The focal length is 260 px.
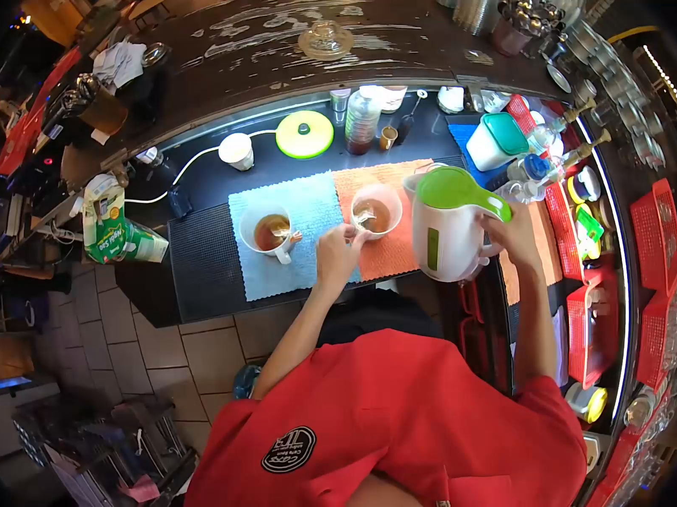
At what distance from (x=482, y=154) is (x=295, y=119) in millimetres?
545

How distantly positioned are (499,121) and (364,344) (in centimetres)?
67.2

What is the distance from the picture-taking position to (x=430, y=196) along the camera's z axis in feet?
1.22

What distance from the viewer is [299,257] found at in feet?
2.05

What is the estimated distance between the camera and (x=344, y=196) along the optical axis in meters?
0.65

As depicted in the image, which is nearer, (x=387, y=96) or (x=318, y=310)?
(x=318, y=310)

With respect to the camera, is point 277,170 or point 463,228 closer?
point 463,228

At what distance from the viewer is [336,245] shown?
1.472ft

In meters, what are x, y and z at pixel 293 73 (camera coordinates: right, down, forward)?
(-0.072, -0.296, 0.348)

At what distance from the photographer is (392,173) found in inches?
25.94

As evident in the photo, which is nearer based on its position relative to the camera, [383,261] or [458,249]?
[458,249]

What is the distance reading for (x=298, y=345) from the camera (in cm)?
40.4

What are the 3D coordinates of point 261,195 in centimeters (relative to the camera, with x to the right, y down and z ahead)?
(-20.1, -15.2, 65.0)

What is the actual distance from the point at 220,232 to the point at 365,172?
1.356ft

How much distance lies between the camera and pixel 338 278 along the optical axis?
44.4cm

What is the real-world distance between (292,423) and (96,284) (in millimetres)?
2300

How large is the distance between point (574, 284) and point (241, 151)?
1.18 meters

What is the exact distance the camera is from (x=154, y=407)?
1327mm

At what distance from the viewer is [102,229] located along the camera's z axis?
0.37m

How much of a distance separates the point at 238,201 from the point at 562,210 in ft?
3.27

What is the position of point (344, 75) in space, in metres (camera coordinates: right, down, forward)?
(0.013, -0.291, 0.352)
